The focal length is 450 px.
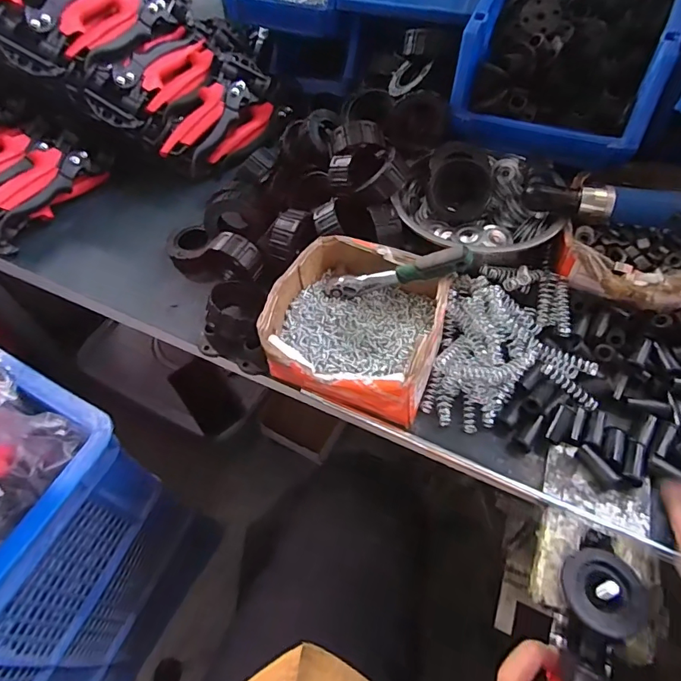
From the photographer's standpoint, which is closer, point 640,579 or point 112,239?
point 640,579

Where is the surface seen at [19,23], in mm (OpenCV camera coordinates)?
(-397, -392, 500)

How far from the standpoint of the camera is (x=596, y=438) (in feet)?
1.28

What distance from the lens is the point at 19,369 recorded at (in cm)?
58.9

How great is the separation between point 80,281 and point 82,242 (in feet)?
0.27

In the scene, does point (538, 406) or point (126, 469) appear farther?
point (126, 469)

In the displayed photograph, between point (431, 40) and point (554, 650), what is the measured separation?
1.854 ft

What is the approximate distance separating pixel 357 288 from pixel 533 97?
0.30 m

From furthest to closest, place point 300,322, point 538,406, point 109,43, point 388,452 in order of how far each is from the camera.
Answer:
1. point 388,452
2. point 109,43
3. point 300,322
4. point 538,406

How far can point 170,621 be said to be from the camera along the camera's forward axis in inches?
34.67

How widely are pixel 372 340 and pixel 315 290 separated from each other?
3.15 inches

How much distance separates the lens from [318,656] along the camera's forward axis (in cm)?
42.4

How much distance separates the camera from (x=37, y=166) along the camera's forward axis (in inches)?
22.43

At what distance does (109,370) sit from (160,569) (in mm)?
370

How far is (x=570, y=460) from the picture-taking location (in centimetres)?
38.9

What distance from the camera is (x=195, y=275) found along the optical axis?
0.54 meters

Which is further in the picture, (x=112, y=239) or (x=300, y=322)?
(x=112, y=239)

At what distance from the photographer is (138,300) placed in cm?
53.3

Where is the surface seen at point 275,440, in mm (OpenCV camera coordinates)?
(-148, 213, 1057)

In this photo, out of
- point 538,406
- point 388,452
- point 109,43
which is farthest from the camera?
point 388,452

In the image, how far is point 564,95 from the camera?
0.49m

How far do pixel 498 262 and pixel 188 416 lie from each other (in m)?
0.63

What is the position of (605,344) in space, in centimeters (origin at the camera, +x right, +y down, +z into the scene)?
(24.1, 0.0, 41.8)
